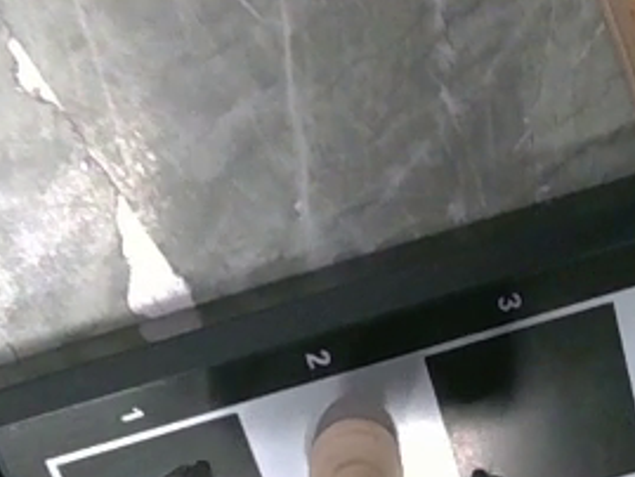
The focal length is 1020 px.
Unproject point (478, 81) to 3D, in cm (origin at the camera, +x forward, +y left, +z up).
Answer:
(16.7, -2.6, 2.5)

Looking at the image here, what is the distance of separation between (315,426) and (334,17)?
6.5cm

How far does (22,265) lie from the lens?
17.6cm

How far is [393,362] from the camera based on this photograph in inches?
6.41

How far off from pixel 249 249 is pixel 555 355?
0.054 m

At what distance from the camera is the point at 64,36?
0.547 feet

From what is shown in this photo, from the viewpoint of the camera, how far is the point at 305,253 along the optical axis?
175 mm

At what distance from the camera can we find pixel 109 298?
0.582 feet

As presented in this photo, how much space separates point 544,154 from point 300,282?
0.149 feet

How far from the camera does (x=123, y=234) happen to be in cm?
17.5

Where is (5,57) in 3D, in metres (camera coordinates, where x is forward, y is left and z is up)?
(0.167, 0.048, 0.028)

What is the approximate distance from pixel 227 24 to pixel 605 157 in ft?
0.213

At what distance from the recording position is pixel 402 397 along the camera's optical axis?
16.4cm

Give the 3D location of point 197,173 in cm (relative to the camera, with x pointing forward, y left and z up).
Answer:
(17.2, 1.9, 1.0)

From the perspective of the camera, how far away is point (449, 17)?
165 millimetres

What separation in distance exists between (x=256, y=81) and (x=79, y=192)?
3.5 centimetres

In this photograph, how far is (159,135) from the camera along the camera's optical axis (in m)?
0.170
